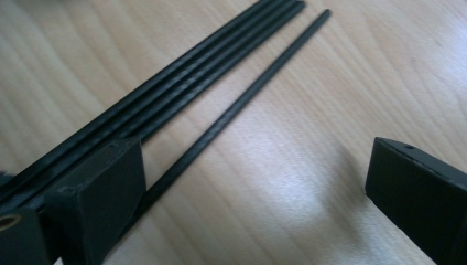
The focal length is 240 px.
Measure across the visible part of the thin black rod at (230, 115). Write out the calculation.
Real size ≈ 13.2 cm
Edge pixels: (136, 212), (330, 13)
Size in pixels = √((330 - 136)² + (212 - 13)²) = 278 px
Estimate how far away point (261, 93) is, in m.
0.110
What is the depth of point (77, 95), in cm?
10.6
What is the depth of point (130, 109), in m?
0.102
